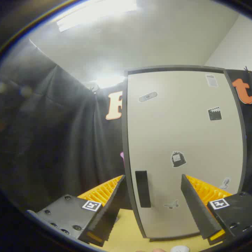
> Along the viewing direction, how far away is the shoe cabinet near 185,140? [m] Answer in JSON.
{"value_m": 0.25}
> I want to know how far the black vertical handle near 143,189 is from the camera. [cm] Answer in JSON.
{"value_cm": 25}
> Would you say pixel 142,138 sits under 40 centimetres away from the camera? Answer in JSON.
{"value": true}
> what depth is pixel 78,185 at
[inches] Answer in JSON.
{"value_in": 27}
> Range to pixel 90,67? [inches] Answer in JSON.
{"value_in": 76}
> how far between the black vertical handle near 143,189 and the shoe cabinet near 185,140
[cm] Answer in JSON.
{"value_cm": 18}
